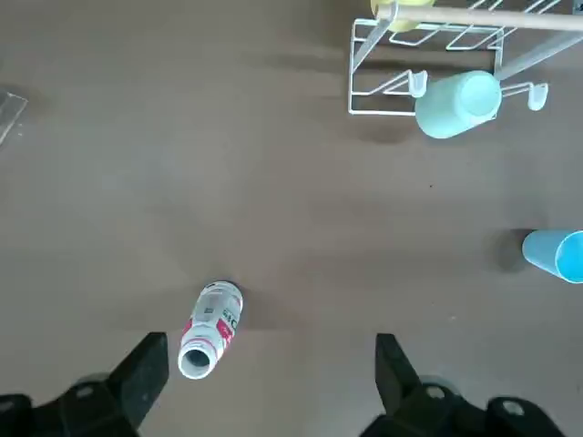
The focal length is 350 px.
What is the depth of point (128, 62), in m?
0.505
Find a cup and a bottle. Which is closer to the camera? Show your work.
Cup: at (556, 254), depth ≈ 49.8 cm
Bottle: at (210, 329), depth ≈ 40.1 cm
Depths: 40.1 < 49.8
Closer to the camera: bottle
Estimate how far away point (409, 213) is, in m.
0.559
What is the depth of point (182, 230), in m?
0.539
